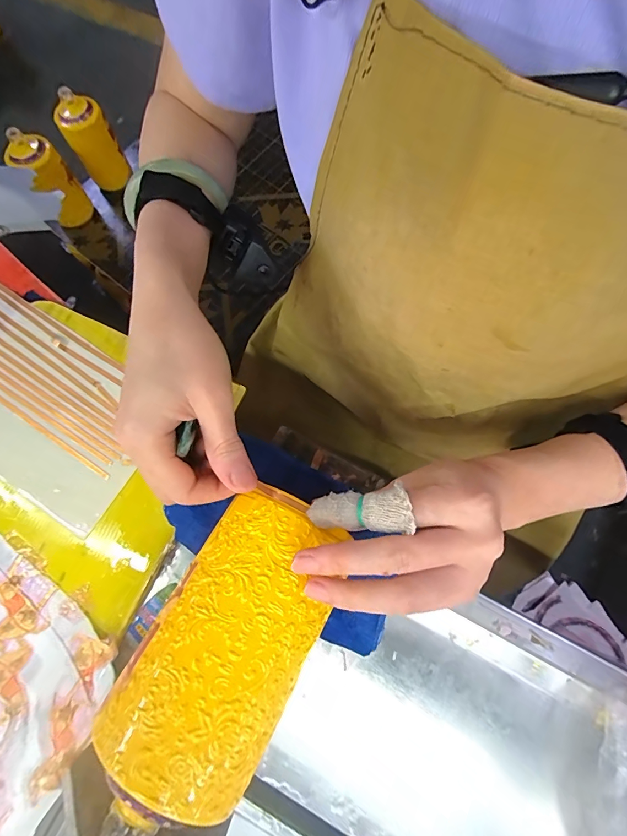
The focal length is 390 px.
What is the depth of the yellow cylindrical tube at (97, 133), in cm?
80.8
